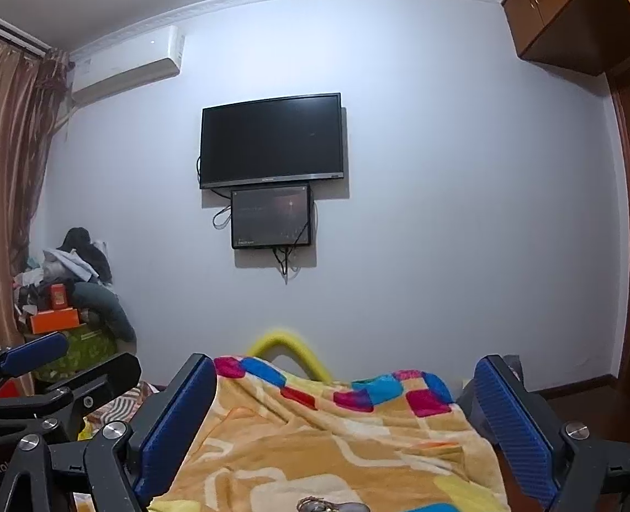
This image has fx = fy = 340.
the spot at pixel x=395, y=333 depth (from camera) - 163.0 cm
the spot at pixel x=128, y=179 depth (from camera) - 176.2 cm
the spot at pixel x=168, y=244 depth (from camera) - 174.4 cm
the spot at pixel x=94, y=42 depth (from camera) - 175.6 cm
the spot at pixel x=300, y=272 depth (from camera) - 167.1 cm
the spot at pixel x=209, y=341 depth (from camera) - 173.5 cm
